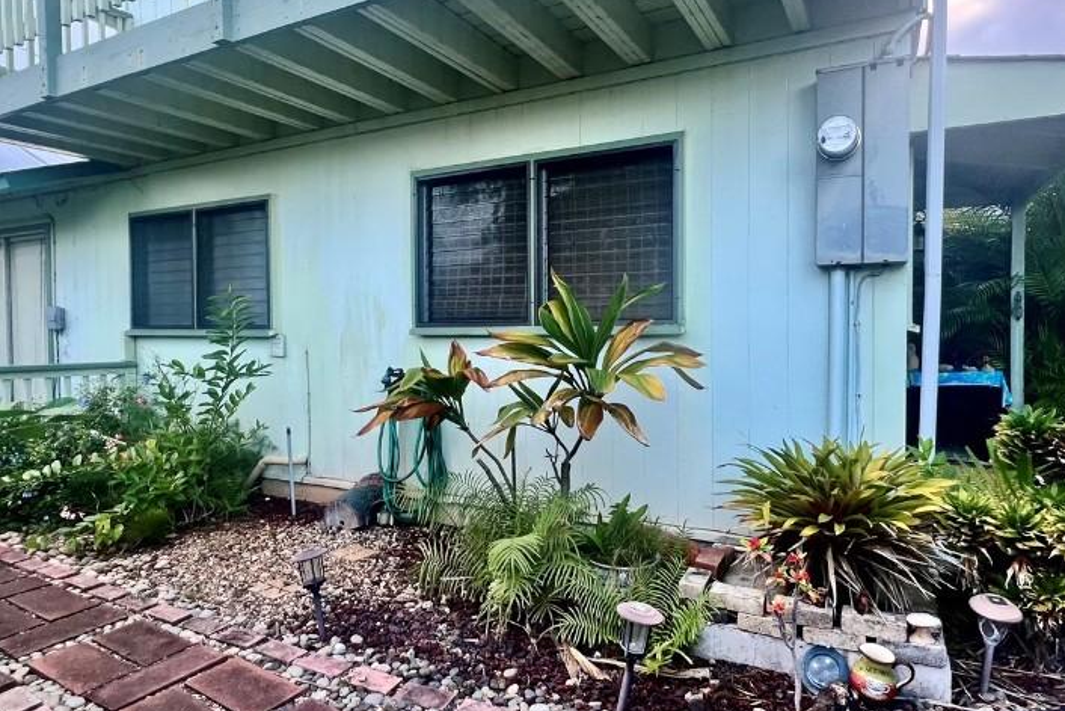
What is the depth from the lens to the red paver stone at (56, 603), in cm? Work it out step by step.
Edges: (9, 599), (93, 604)
Physical span across the view ≈ 38.6 cm
Span in pixels = √((93 - 9)² + (604 - 599)²) = 84 px
Focal length ≈ 630 px
Distance = focal length × physical span / span in pixels = 630 × 38.6 / 84 = 289.5 cm
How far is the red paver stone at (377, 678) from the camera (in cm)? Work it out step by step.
Edges: (348, 671), (396, 687)
Physical span across the view ≈ 17.8 cm
Span in pixels = √((396 - 348)² + (687 - 671)²) = 51 px
Distance = focal length × physical span / span in pixels = 630 × 17.8 / 51 = 219.9 cm
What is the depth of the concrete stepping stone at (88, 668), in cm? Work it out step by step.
Edges: (31, 663), (132, 668)
Physical span across the view ≈ 37.7 cm
Span in pixels = √((132 - 31)² + (668 - 663)²) = 101 px
Distance = focal length × physical span / span in pixels = 630 × 37.7 / 101 = 235.2 cm
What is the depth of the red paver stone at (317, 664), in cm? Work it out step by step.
Edges: (294, 660), (347, 670)
Physical span across the view ≈ 20.1 cm
Span in pixels = √((347 - 294)² + (670 - 660)²) = 54 px
Distance = focal length × physical span / span in pixels = 630 × 20.1 / 54 = 234.5 cm
